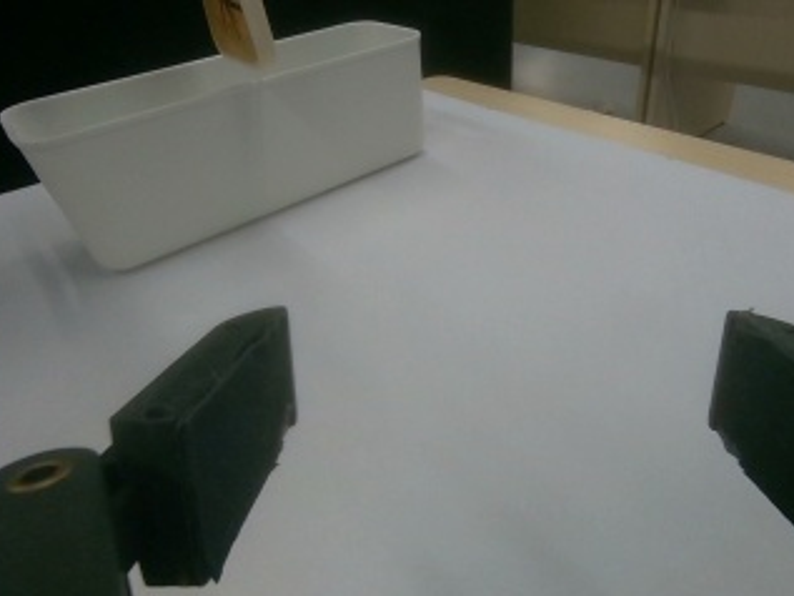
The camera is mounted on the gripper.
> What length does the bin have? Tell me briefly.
256 mm, roughly.
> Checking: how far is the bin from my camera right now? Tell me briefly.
Looks like 351 mm.
